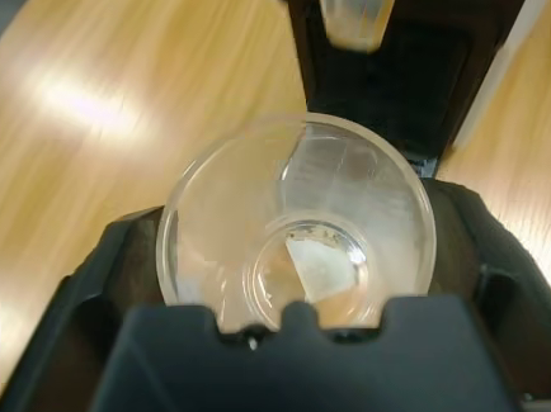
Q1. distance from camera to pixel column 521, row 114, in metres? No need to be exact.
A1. 0.24m.

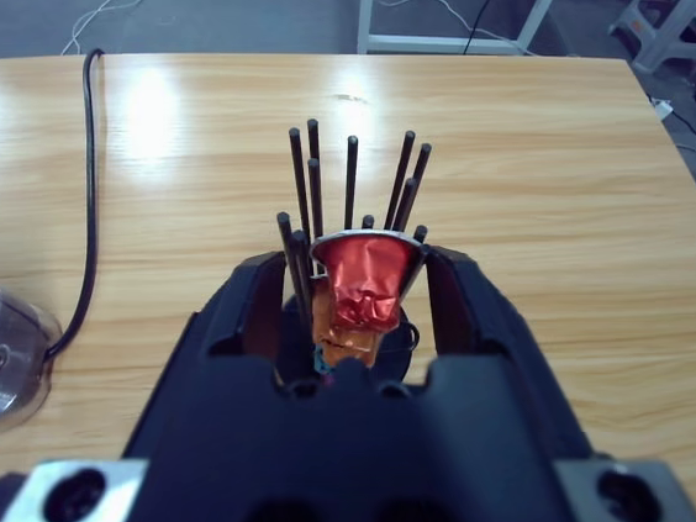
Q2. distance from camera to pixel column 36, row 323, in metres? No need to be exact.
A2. 0.26m.

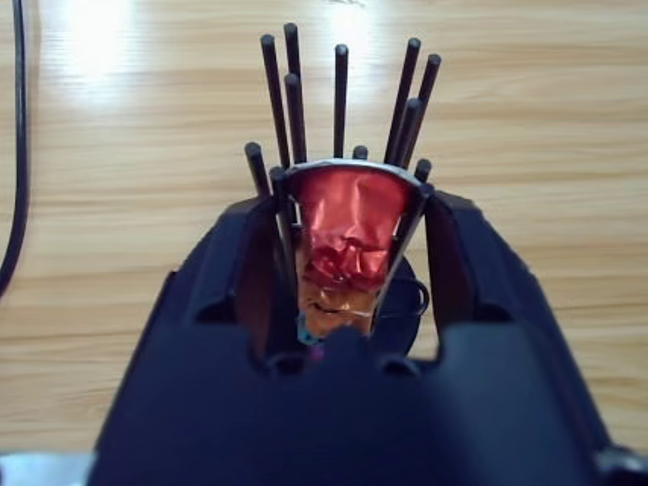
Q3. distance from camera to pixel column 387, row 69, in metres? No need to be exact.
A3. 0.37m.

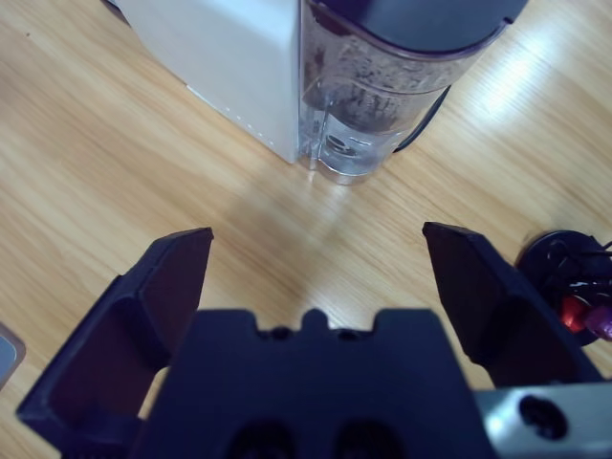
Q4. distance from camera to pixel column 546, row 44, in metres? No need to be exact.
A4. 0.30m.

